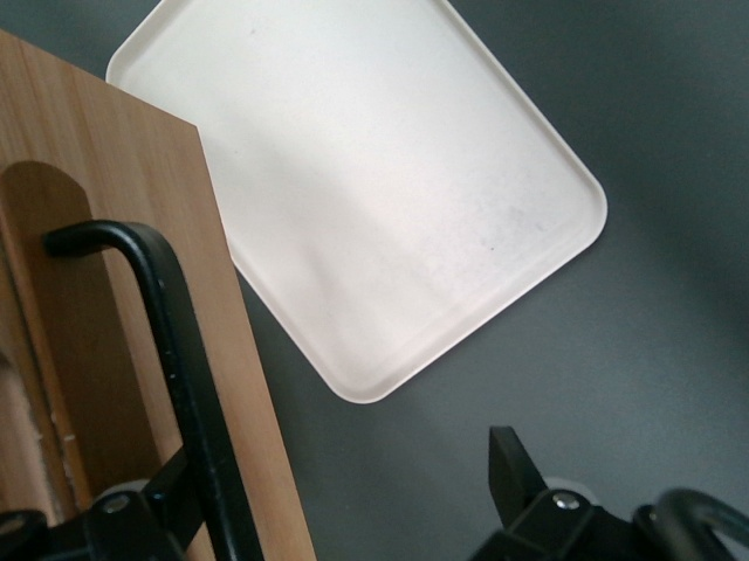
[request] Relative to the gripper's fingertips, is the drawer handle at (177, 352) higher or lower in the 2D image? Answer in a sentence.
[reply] In the 2D image, the drawer handle at (177, 352) appears higher than the gripper's fingertips.
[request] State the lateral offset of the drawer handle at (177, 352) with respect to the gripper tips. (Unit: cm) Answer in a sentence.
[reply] To line the gripper up with the drawer handle at (177, 352), it needs to move 4.2 centimetres to the left.
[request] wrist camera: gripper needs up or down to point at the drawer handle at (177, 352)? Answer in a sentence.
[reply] From the wrist cam's viewpoint, getting the tool on the drawer handle at (177, 352) means going up.
